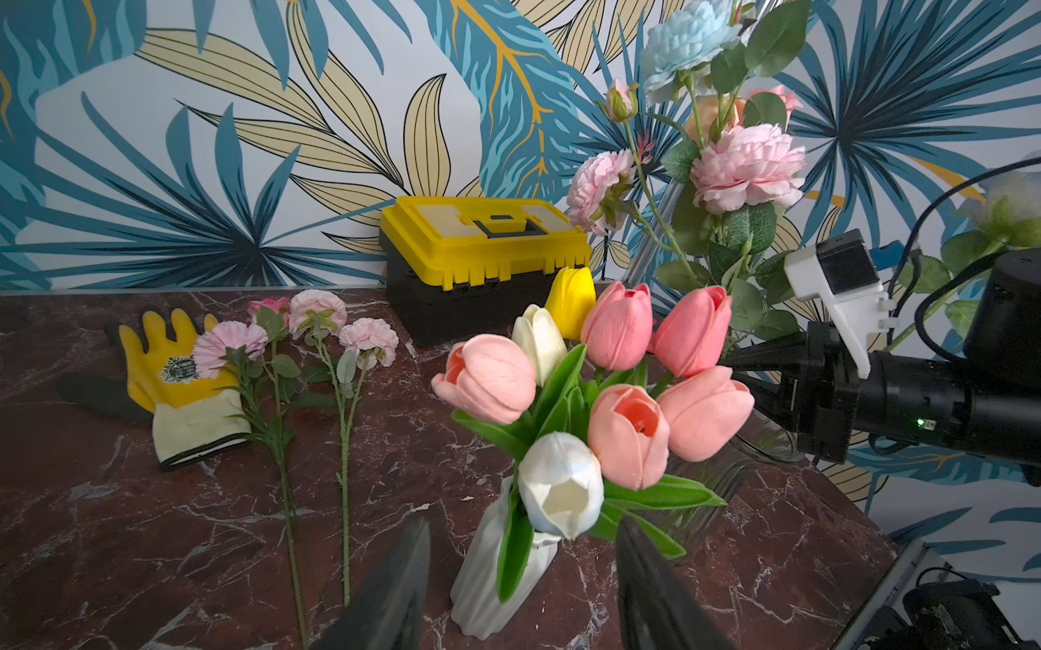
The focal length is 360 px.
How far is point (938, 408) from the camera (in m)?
0.25
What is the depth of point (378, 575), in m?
0.07
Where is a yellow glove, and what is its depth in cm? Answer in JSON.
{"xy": [193, 427], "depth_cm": 37.9}
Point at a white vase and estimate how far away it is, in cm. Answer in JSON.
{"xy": [482, 615], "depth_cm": 30.8}
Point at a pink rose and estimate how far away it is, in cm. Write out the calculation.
Position in the image: (366, 335)
Edges: (353, 322), (392, 362)
Apparent size = √((392 - 353)² + (362 - 322)²) = 56 px
Actual size ≈ 7.6 cm
Distance = focal length × actual size / apparent size = 360 × 7.6 / 56 = 48.9 cm
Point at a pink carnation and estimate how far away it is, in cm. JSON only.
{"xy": [746, 168], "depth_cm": 27.4}
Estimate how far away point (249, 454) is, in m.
0.40
